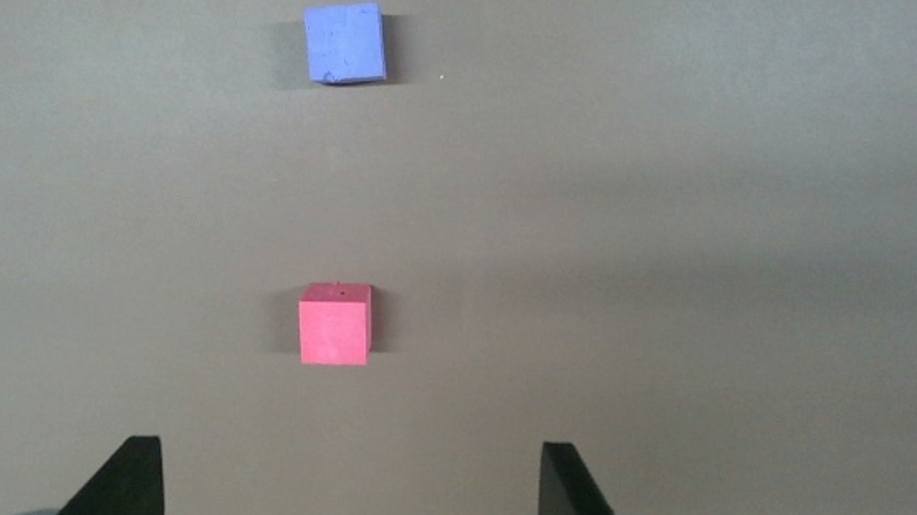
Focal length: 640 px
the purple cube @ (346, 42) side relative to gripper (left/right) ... left
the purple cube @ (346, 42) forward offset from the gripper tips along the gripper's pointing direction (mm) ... 378
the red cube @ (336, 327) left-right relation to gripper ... left
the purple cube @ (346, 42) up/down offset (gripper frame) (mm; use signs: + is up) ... 188
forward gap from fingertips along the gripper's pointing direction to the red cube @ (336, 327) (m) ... 0.406
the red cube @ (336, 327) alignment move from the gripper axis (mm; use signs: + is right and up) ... (-40, -55)
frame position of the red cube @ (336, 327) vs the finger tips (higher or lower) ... higher
